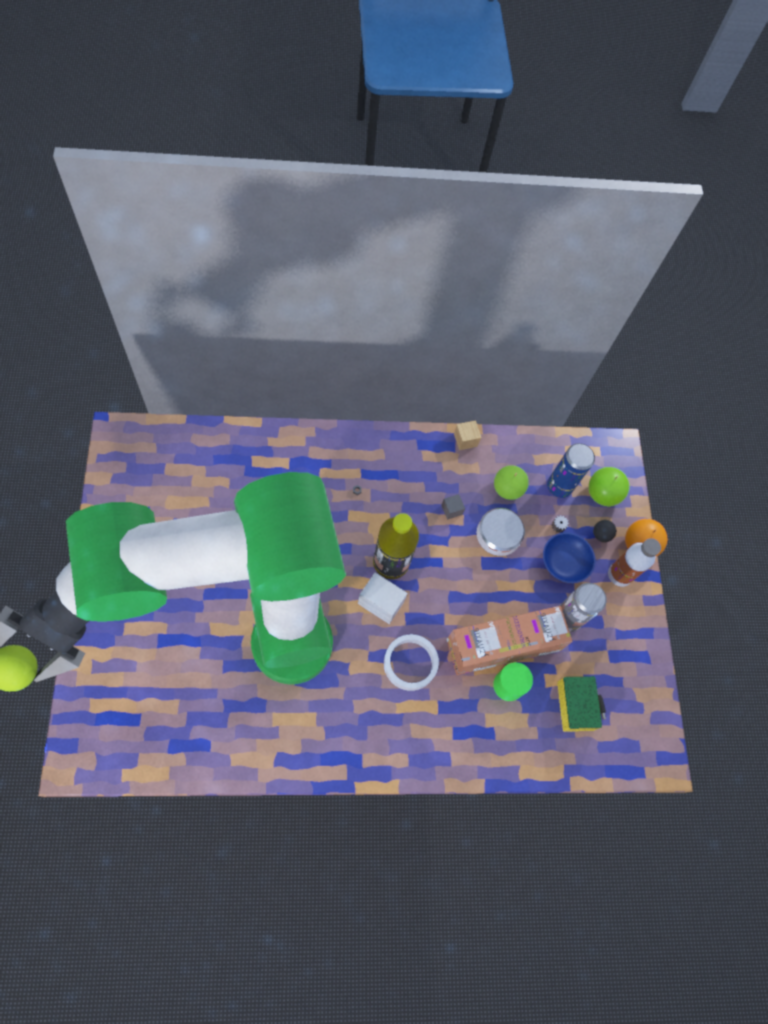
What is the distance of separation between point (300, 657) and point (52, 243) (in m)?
1.954

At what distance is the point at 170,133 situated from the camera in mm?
2784

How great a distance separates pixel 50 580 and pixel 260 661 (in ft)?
3.483

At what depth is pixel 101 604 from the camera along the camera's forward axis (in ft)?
3.076

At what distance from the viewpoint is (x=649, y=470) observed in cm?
243.4

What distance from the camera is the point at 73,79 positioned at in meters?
2.842

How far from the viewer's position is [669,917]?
1959 mm

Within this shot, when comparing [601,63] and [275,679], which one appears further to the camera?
[601,63]

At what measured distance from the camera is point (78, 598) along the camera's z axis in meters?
0.932

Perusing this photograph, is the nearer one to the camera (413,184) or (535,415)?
(413,184)

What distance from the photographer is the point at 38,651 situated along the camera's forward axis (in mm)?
2072

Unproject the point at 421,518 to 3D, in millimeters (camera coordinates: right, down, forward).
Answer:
(70, 12, 1503)

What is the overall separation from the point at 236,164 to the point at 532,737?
3.543 ft

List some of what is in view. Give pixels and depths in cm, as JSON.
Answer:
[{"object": "block", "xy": [382, 598], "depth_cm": 137.3}]

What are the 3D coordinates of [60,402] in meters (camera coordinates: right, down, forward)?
(-0.949, -0.321, 2.351)

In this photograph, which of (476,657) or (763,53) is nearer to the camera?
(476,657)

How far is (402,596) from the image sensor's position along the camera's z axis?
137.7 centimetres

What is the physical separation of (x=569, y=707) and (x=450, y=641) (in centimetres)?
22.7
